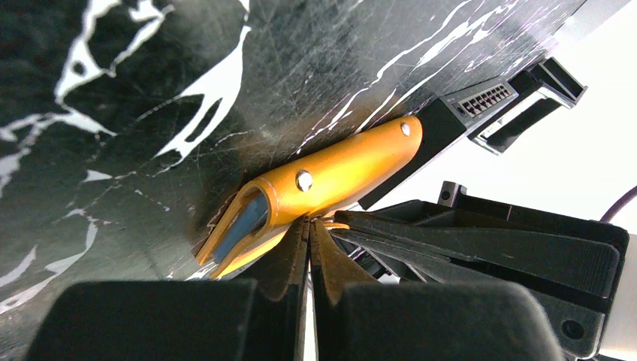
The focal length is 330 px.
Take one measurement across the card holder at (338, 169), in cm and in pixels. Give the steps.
Physical size ≈ 12.2 cm
Opposite edges: (198, 252), (420, 123)
Size in the image = sqrt((420 - 198)^2 + (252 - 123)^2) = 257 px
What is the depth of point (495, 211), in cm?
19.5
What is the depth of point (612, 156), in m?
0.688
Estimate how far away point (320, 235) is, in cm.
11.4
